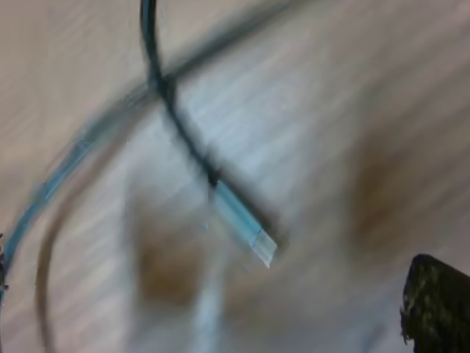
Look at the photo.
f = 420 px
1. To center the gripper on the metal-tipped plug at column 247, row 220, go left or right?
Right, I think.
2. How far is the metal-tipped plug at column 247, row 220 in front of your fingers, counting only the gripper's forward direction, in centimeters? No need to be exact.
Still 4 cm.
